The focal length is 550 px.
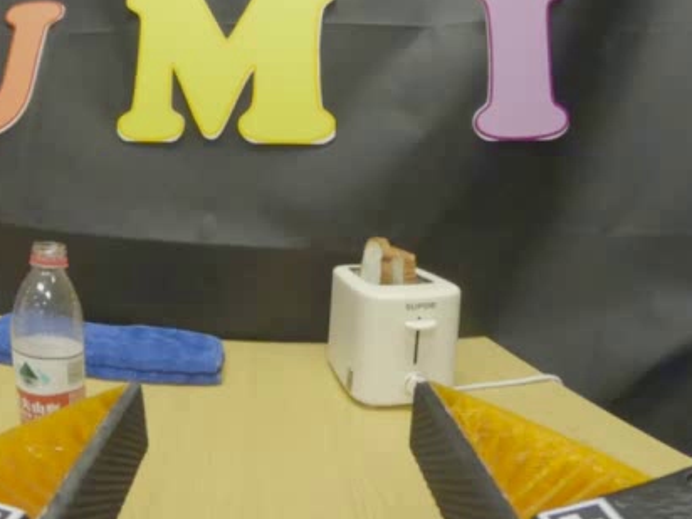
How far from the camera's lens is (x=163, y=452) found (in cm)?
47.8

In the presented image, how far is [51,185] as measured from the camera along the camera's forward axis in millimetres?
823

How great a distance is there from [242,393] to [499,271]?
0.448m

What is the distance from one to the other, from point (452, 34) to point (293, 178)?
14.28 inches

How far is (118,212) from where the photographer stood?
0.829 meters

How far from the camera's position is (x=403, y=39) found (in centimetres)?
79.8

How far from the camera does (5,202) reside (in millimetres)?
822

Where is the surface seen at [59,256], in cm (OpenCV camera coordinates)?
(-22.5, 0.1, 39.7)

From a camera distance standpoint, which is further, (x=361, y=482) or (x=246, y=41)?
(x=246, y=41)

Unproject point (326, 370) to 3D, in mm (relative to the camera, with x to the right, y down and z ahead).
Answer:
(-23, 174, 754)

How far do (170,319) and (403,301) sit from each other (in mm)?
431

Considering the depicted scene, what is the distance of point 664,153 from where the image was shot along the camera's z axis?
0.793 metres

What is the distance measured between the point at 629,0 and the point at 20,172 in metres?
1.107

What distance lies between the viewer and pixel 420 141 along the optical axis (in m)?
0.816

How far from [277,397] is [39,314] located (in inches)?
13.40

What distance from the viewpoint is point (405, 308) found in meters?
0.606

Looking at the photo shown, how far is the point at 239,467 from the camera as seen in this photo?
47.0cm

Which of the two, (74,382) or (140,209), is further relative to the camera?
(140,209)

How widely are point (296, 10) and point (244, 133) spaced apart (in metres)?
0.241

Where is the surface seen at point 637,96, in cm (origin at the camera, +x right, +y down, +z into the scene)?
(49.0, -28.3, 78.7)

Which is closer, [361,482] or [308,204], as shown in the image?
[361,482]
